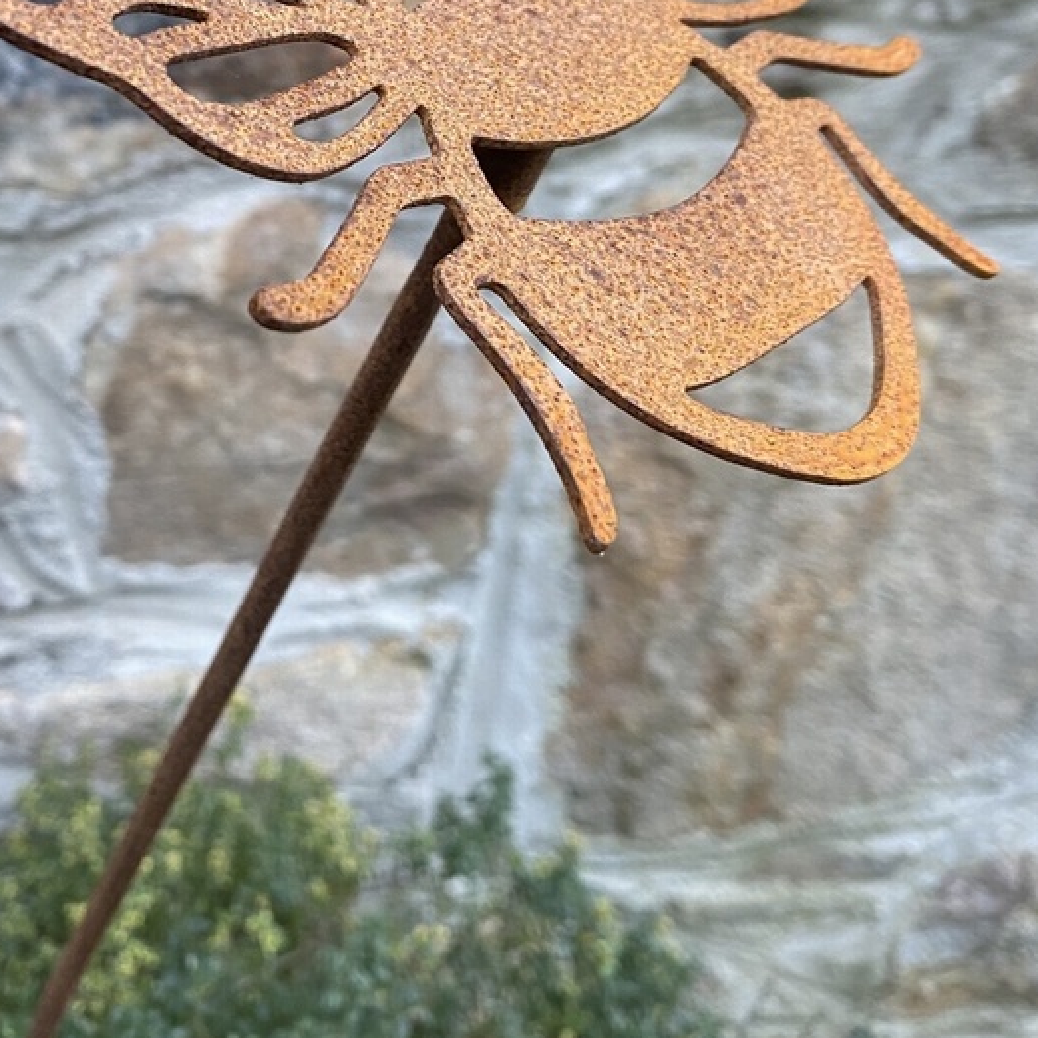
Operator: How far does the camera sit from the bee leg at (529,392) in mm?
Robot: 190 mm
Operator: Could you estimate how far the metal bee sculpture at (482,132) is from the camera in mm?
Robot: 212 mm
